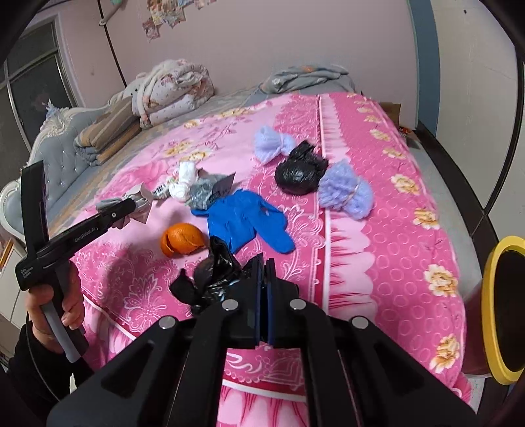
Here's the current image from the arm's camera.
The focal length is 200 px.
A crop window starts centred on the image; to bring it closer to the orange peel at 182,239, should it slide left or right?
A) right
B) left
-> B)
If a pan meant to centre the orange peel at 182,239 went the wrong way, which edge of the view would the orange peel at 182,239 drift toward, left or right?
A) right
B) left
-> B)
